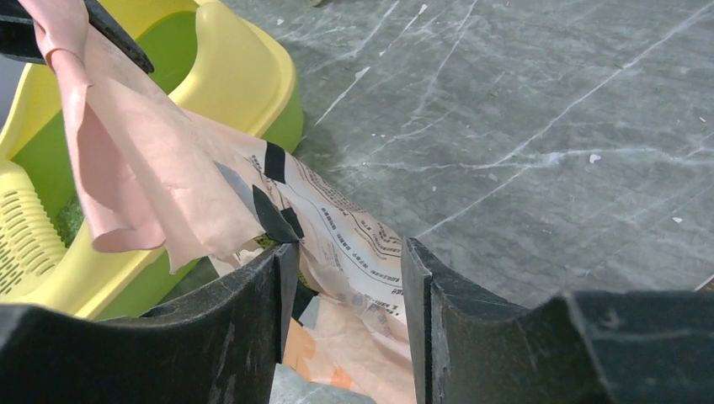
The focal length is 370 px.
Less than 20 inches from the camera: is that where pixel [642, 199] is?

Yes.

How far back from the lens is pixel [354, 74] (inches)? A rough figure will do. Leave out the unit.

17

depth from camera for pixel [476, 206]
[inches] A rough figure will do. Leave out the unit.

13

In terms of distance from the camera, does pixel [285, 37] exceed pixel [655, 303]?

Yes.

For the log: distance between pixel [476, 206] and pixel [655, 303] (inches)? A rough figure will do. Leave out the unit.

12

Quick one: depth of pixel [244, 326] (inches)? A rough figure will do. Leave out the unit.

3

please estimate depth for pixel [588, 102]
[inches] A rough figure will do. Leave out the unit.

13

